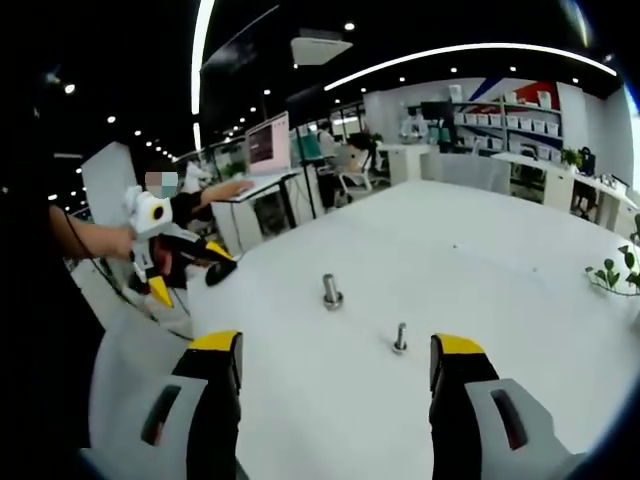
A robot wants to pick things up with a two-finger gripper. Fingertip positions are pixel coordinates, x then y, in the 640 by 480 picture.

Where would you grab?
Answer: [[389, 348], [413, 331]]

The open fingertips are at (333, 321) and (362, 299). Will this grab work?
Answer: No

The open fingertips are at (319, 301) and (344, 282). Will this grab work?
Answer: Yes

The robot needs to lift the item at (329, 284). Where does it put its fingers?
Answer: [[319, 301], [342, 280]]

